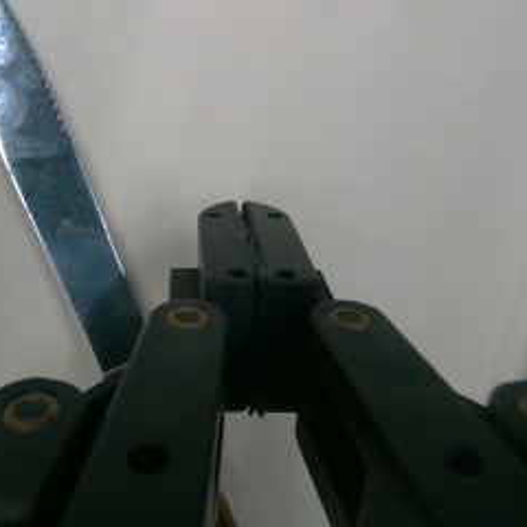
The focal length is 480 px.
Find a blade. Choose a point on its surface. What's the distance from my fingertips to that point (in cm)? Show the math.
Where the fingertips would meet: pixel (227, 243), depth ~ 10.8 cm
Blade: pixel (20, 106), depth ~ 11.0 cm
Forward = object depth - fingertip depth = 11.0 - 10.8 = 0.2 cm
Right of the fingertips ~ -4.8 cm
Down from the fingertips ~ -3.2 cm
Distance = sqrt(forward**2 + right**2 + down**2) = sqrt(0.2**2 + (-4.8)**2 + (-3.2)**2) = 5.8 cm
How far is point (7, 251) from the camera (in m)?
0.110
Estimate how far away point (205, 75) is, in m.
0.118
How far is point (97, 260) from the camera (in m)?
0.112
